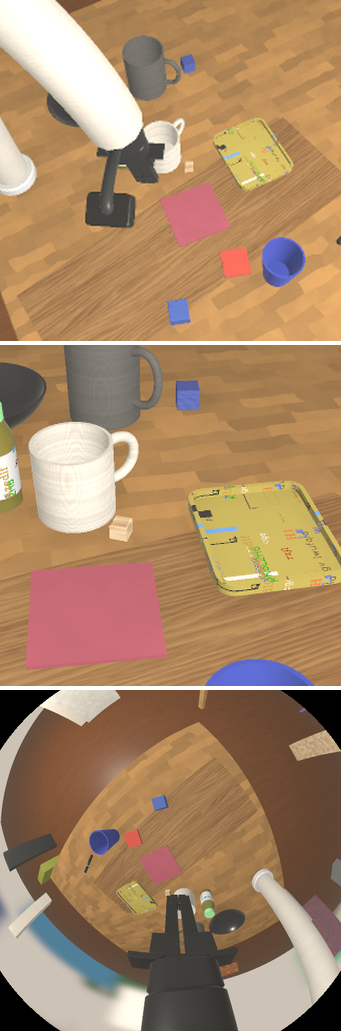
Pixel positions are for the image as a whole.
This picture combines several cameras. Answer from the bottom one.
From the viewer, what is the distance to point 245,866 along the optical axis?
37.2 cm

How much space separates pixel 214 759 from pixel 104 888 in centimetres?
59.7

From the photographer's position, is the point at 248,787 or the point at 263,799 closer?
the point at 248,787

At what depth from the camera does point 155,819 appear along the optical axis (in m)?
0.346

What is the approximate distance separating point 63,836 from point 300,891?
10.865 feet

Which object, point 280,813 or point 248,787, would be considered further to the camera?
point 280,813

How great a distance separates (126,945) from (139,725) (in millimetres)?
1774

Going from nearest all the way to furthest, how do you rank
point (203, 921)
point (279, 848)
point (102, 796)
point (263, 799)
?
point (102, 796)
point (203, 921)
point (263, 799)
point (279, 848)

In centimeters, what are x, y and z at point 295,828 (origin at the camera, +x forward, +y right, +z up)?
(83.9, 134.7, 34.9)

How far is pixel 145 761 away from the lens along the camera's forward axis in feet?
0.927

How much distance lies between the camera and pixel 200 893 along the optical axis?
415 mm

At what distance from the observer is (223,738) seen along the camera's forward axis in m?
0.652

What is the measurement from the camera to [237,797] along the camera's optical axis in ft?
0.968

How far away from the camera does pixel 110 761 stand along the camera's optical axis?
0.819 metres

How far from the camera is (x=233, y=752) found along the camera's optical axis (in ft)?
2.289

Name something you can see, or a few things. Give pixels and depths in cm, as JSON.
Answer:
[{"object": "cup", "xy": [101, 841], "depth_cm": 35.0}, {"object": "bowl", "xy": [227, 921], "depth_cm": 46.9}, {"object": "block", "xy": [159, 802], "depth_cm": 29.7}, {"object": "tile", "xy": [161, 865], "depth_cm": 39.5}, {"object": "bottle", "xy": [207, 903], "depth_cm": 35.1}, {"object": "cube", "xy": [167, 892], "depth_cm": 41.9}]

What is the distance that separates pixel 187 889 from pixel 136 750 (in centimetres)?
116.8

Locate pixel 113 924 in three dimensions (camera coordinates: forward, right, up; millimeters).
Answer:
(564, -298, -340)
